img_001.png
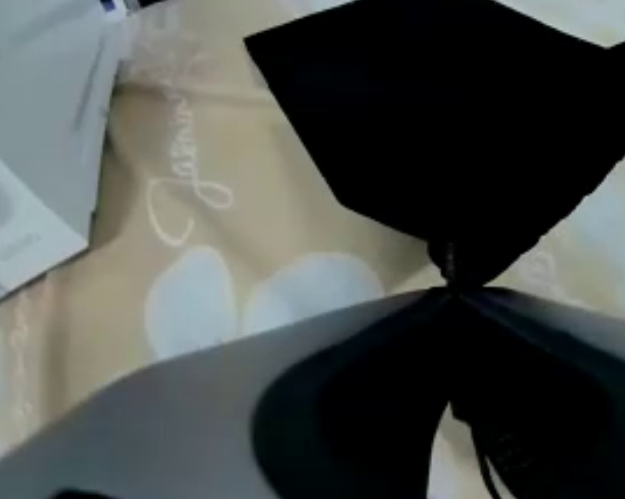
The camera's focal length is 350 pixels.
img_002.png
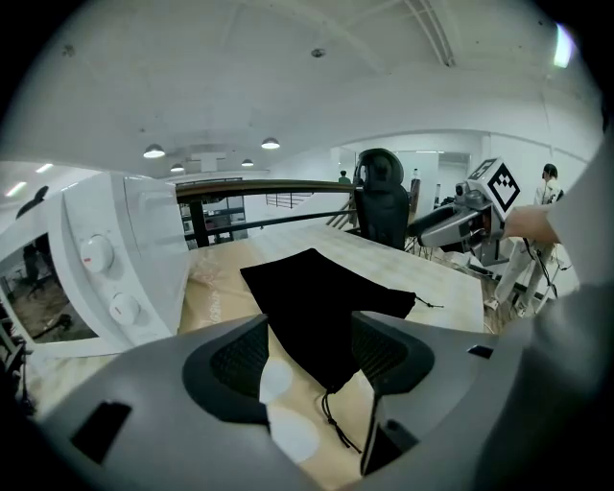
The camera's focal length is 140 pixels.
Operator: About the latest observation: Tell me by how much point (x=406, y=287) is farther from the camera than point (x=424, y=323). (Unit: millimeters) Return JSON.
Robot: {"value_mm": 104}
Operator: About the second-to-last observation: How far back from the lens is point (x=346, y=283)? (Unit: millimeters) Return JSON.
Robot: {"value_mm": 181}
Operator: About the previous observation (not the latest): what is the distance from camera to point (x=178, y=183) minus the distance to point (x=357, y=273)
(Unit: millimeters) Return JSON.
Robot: {"value_mm": 71}
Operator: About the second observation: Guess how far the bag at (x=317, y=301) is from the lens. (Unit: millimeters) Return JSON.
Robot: {"value_mm": 267}
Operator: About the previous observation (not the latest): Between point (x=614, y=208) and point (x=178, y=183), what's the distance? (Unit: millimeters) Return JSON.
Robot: {"value_mm": 274}
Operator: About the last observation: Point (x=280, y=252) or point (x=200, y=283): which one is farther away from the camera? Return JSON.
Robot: {"value": "point (x=280, y=252)"}
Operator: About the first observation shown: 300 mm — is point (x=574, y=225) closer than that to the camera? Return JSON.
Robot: {"value": true}
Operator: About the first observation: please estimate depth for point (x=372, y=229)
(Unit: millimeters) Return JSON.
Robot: {"value_mm": 190}
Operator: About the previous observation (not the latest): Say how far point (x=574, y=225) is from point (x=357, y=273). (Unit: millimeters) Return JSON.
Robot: {"value_mm": 115}
